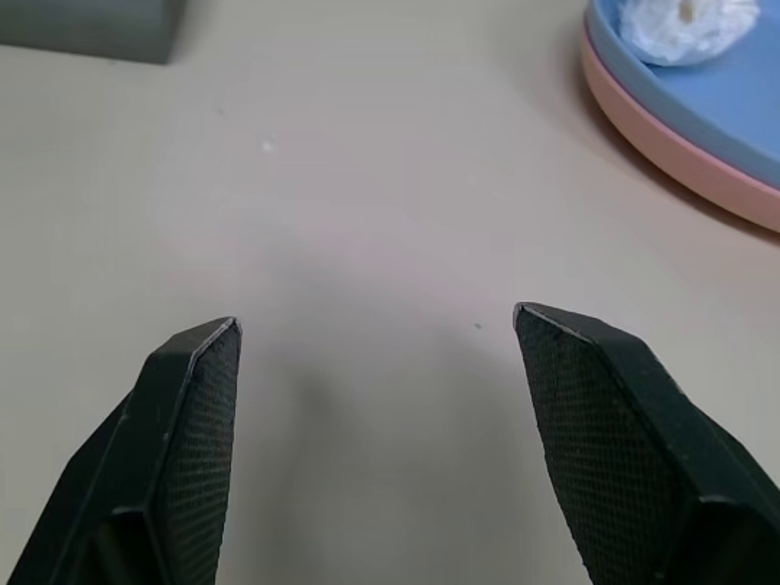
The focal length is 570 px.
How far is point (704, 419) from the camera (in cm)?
6.3
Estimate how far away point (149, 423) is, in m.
0.065
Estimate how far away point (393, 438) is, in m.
0.139
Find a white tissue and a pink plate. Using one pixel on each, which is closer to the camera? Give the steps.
White tissue: at (686, 10), depth ≈ 23.8 cm
Pink plate: at (694, 166), depth ≈ 21.1 cm
Comparison: 21.1 < 23.8
Closer to the camera: pink plate
